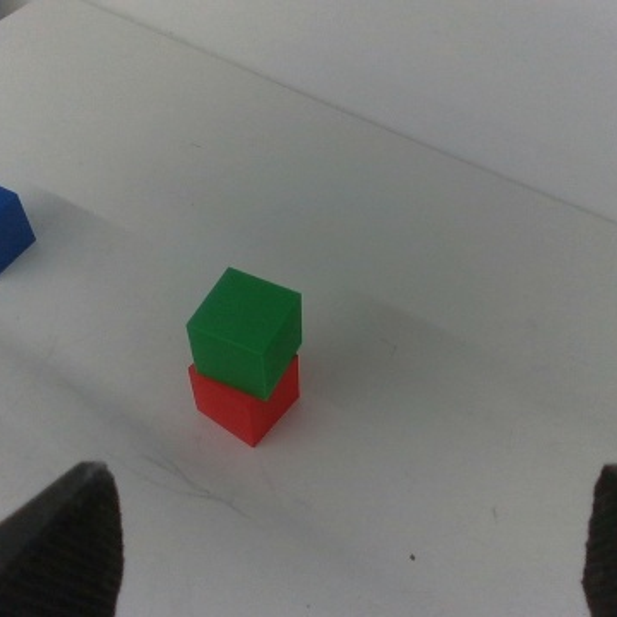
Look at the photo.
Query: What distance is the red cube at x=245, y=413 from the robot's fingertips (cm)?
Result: 36.1 centimeters
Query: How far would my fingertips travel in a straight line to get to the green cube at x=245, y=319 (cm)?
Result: 32.4 centimeters
